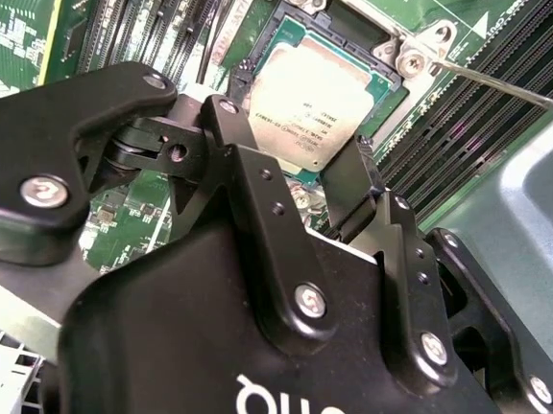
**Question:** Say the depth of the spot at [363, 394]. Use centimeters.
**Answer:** 6.8

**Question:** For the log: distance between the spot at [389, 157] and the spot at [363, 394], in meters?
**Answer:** 0.113

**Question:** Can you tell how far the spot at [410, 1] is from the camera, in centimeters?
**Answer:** 12.2

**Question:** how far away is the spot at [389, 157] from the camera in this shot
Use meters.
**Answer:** 0.161

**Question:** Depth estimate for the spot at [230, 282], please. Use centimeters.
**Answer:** 7.2

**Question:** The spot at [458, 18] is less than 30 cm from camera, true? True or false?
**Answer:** True

